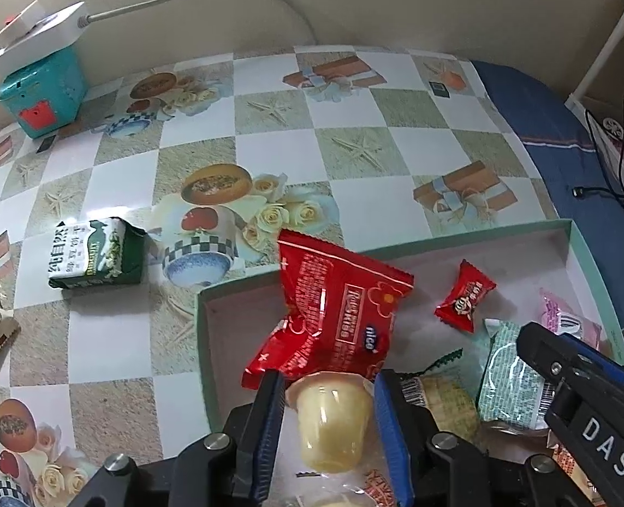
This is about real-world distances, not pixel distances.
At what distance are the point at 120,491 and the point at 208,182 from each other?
221 mm

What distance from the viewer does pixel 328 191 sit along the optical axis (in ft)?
0.794

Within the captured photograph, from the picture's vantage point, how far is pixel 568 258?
0.745ft

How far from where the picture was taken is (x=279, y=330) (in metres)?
0.173

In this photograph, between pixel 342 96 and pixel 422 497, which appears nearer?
pixel 422 497

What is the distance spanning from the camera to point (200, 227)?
0.732ft

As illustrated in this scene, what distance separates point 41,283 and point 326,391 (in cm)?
22.7

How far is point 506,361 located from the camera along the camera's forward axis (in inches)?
6.33

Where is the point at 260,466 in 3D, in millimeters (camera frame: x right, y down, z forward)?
(-12, 49, 65)

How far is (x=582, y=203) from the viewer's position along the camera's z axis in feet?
0.892

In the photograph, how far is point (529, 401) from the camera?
0.457 feet

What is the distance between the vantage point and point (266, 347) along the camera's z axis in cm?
17.1

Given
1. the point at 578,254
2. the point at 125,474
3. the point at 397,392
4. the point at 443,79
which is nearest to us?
the point at 125,474

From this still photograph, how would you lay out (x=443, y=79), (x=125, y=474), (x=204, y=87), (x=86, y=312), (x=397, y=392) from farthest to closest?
(x=443, y=79)
(x=204, y=87)
(x=86, y=312)
(x=397, y=392)
(x=125, y=474)

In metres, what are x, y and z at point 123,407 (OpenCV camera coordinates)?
(-0.116, 0.089, 0.164)

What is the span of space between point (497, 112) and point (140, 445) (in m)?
0.448

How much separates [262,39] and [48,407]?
0.406 meters

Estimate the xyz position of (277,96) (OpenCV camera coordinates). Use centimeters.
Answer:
(-3.4, -15.1, 29.4)

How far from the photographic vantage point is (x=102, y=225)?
7.46 inches

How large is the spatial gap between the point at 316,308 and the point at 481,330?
0.402 feet

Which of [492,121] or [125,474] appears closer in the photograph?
[125,474]

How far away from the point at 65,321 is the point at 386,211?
0.801ft

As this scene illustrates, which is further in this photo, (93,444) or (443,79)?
(443,79)
